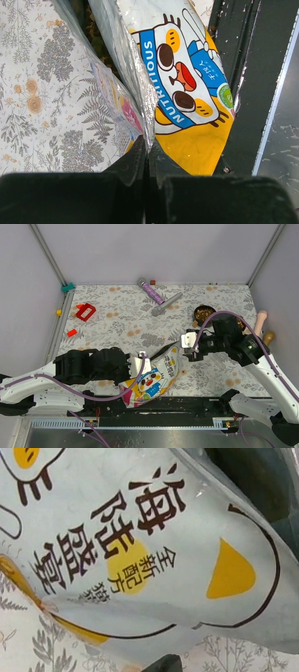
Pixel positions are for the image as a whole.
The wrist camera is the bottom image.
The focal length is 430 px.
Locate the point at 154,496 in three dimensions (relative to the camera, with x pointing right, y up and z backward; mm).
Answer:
(3, 25, -178)

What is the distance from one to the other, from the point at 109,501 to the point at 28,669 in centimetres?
23.3

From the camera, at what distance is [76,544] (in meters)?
0.217

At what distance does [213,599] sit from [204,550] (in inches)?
0.78

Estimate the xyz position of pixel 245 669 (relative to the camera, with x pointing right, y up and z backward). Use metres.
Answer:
(0.094, -0.108, -0.410)

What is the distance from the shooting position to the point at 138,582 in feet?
0.644

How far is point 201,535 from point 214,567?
13 mm

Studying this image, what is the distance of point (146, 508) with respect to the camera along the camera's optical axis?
182 millimetres

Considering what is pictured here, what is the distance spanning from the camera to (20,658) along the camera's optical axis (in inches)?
15.00

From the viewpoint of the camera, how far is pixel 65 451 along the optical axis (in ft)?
0.686

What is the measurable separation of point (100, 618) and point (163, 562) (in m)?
0.059

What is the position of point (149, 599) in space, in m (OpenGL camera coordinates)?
(0.001, -0.017, -0.194)

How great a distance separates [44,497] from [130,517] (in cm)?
5.5

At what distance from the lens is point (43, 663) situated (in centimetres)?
38.3

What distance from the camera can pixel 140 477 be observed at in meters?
0.181

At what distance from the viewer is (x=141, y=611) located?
0.204 meters

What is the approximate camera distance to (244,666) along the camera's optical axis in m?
0.411
